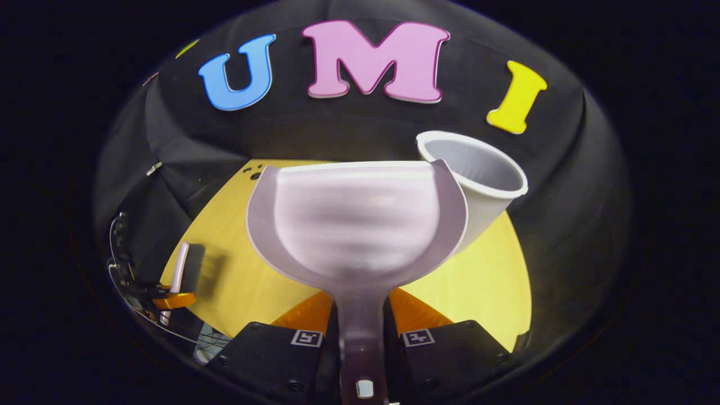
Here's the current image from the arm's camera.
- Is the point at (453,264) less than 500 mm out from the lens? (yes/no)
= yes
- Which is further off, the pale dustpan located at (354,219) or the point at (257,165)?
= point at (257,165)
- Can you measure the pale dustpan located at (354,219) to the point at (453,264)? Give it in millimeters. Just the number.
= 364
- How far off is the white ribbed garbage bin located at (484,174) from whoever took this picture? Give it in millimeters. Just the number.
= 358
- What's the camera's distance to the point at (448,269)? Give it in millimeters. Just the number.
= 390
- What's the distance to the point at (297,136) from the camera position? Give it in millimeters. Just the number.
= 577
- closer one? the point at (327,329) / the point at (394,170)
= point at (327,329)
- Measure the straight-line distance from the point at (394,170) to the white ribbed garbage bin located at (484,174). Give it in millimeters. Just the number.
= 313
